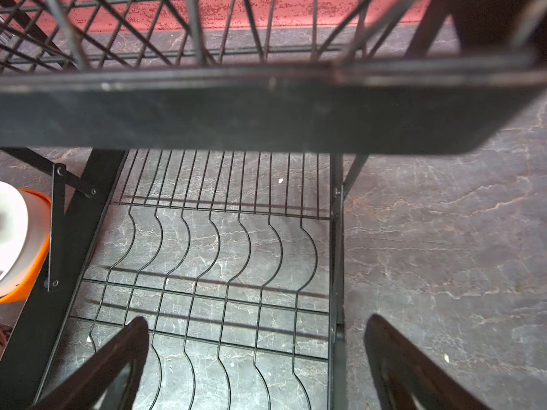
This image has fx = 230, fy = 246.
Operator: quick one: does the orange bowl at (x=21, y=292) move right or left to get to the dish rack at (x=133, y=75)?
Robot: right
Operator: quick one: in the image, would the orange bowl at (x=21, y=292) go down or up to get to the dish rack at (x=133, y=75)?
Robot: up
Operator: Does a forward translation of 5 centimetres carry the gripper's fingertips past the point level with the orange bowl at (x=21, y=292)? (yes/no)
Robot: no
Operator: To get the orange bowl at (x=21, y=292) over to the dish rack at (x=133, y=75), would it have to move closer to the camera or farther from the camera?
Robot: closer
